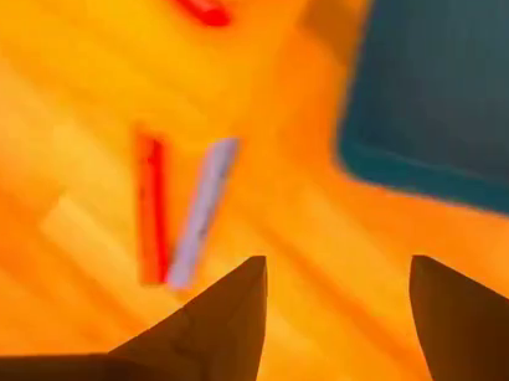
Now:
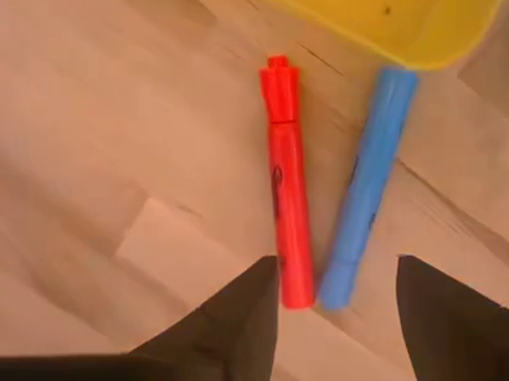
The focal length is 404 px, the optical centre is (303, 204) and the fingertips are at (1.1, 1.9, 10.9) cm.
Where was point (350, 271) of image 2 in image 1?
[189, 265]
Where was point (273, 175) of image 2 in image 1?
[140, 193]
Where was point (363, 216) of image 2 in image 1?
[195, 228]
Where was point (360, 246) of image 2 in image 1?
[194, 248]
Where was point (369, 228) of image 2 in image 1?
[201, 237]
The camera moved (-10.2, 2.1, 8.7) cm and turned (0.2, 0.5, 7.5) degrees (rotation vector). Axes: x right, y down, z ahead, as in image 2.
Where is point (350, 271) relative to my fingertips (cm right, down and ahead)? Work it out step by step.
In image 1: (189, 265)
Lens distortion: small
Corrected for the turn = (189, 265) rotated by (-0.2, -0.5, -7.5) degrees = (194, 281)
Shift in x = 194 − 350 = -156 px
Pixels from centre = 194 − 303 = -109 px
Depth = (focal length × move right − pixels from centre × move ahead) ÷ shift = (404 × (-10.2) − (-109) × 8.7) ÷ (-156) = (-4120.8 − (-948.3)) ÷ (-156) = -3172.5 ÷ (-156) = 20.3 cm
Right of the camera = (x − centre x) × depth ÷ focal length = (350 − 303) × 20.3 ÷ 404 = 2.4 cm
Down from the camera = (y − centre y) × depth ÷ focal length = (271 − 204) × 20.3 ÷ 404 = 3.4 cm
From the fingertips = (right, down, depth) − fingertips = (2.4, 3.4, 20.3) − (1.1, 1.9, 10.9) = (1.3, 1.5, 9.4) cm
Between the fingers? no
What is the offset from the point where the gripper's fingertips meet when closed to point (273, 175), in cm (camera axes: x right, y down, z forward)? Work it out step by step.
In image 1: (140, 193)
Lens distortion: small
Corrected for the turn = (140, 193) rotated by (-0.2, -0.5, -7.5) degrees = (136, 216)
Shift in x = 136 − 273 = -137 px
Pixels from centre = 136 − 303 = -167 px
Depth = (focal length × move right − pixels from centre × move ahead) ÷ shift = (404 × (-10.2) − (-167) × 8.7) ÷ (-137) = (-4120.8 − (-1452.9)) ÷ (-137) = -2667.9 ÷ (-137) = 19.5 cm
Right of the camera = (x − centre x) × depth ÷ focal length = (273 − 303) × 19.5 ÷ 404 = -1.4 cm
Down from the camera = (y − centre y) × depth ÷ focal length = (175 − 204) × 19.5 ÷ 404 = -1.4 cm
From the fingertips = (right, down, depth) − fingertips = (-1.4, -1.4, 19.5) − (1.1, 1.9, 10.9) = (-2.5, -3.3, 8.6) cm
Between the fingers? no
